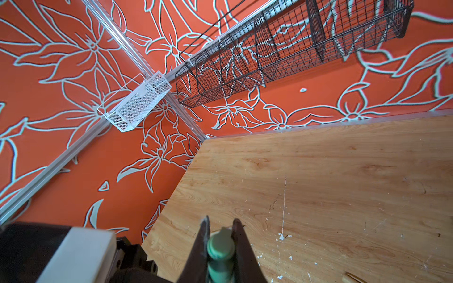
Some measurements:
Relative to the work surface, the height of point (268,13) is 0.384 m.
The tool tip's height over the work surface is 0.359 m.
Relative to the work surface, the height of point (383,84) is 0.088 m.
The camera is 0.441 m above the work surface.
